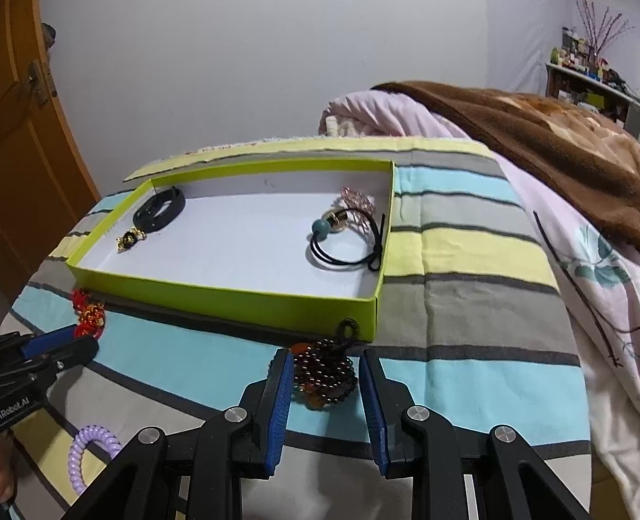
Next: the surface at (390,74) or the surface at (281,151), which is closer to the camera?
=> surface at (281,151)
Checking: how far is the surface at (298,370) from the surface at (281,151) (cm)? Roughly is fine. Just the number.
=> 30
What is the true 3D distance from the surface at (529,238) to the surface at (278,315) (cm)? Roughly is fine. Just the number.
=> 19
How far back from the lens is the surface at (278,315) (cm)? Roughly is fine. Just the number.
=> 15
I'm wondering how far the surface at (390,74) is from the surface at (293,342). Report lengths in cm. Roughly is fine. Just the number.
=> 143
Estimate the camera's range to the surface at (529,238). Report lengths in cm. Roughly is fine. Just the number.
=> 18
distance from camera to the surface at (298,370) (cm)? Roughly is fine. Just the number.
=> 13
How far away does the surface at (293,342) sit from the point where this was shot (cm)? Roughly is fine. Just the number.
=> 15
